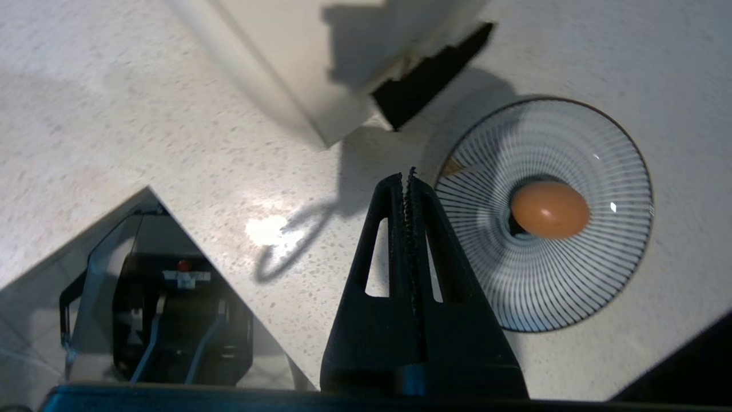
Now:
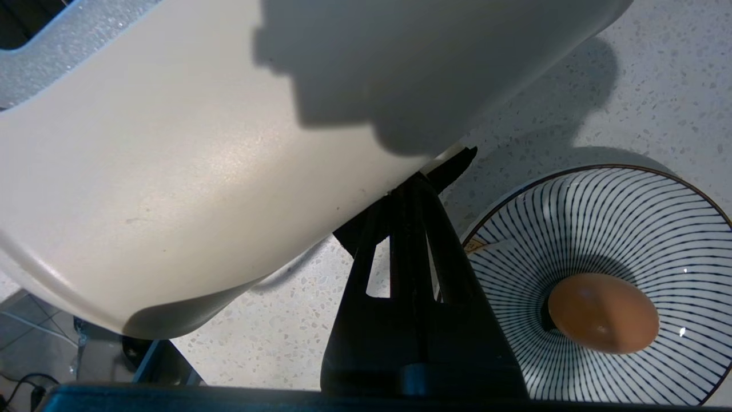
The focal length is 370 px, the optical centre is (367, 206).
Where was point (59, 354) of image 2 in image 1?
[38, 382]
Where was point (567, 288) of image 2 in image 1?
[523, 192]
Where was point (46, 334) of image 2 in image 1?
[23, 363]
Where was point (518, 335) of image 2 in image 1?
[492, 240]
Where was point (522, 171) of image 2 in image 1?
[484, 113]
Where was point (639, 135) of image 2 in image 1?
[565, 85]
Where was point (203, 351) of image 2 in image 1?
[239, 273]
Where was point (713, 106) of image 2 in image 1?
[613, 62]
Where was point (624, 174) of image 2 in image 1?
[555, 106]
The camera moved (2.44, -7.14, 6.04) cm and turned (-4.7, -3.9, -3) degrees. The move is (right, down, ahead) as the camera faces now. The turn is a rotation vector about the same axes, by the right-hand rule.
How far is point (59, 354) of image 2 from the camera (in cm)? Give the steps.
Match in image 1: (38, 382)
Lens distortion: small
Corrected for the turn = (38, 382) rotated by (4.7, 3.9, 3) degrees = (83, 323)
Disparity in y = 323 - 354 = -31 px
Pixels from centre = 323 - 206 = 117 px
Depth = (focal length * move down - pixels from centre * move ahead) / disparity = (370 * (-7.14) - 117 * 6.04) / (-31) = (-2641.8 - 706.68) / (-31) = -3348.48 / (-31) = 108.0 cm
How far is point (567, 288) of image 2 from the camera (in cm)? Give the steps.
Match in image 1: (523, 192)
Lens distortion: small
Corrected for the turn = (523, 192) rotated by (4.7, 3.9, 3) degrees = (556, 170)
Disparity in y = 170 - 288 = -118 px
Pixels from centre = 170 - 206 = -36 px
Depth = (focal length * move down - pixels from centre * move ahead) / disparity = (370 * (-7.14) - (-36) * 6.04) / (-118) = (-2641.8 - (-217.44)) / (-118) = -2424.36 / (-118) = 20.5 cm
